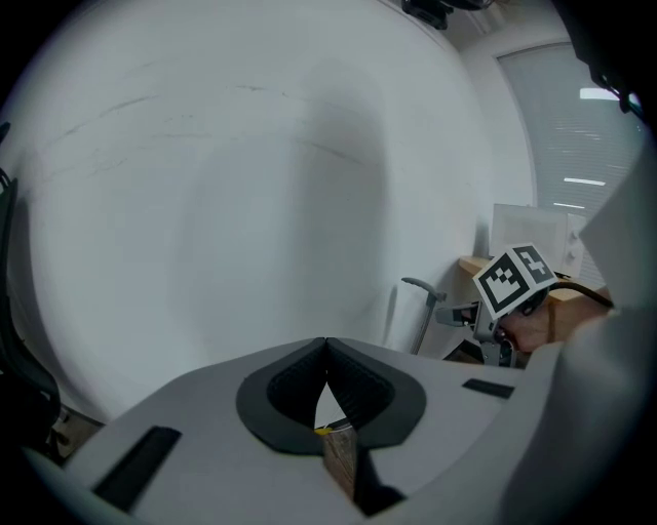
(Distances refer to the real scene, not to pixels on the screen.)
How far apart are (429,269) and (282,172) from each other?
50.5 centimetres

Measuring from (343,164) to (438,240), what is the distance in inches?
15.94

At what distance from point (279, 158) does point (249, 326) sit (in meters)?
0.31

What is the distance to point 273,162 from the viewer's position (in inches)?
8.89

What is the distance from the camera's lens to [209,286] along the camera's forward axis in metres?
0.23

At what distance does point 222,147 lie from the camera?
187 mm

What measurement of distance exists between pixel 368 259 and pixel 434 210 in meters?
0.30

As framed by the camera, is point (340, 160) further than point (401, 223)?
No

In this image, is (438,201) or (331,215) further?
(438,201)

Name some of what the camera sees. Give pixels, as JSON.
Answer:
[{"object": "dustpan handle", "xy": [430, 301]}]

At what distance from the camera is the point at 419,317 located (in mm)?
510

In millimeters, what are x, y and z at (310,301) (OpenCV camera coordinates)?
(-34, 76, 311)

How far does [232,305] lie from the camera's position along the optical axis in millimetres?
250

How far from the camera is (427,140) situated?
34.8 cm

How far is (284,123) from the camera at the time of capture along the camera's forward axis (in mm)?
213

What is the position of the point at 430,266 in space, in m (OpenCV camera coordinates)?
(0.346, 0.004, 0.462)

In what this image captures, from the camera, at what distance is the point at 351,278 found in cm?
33.9
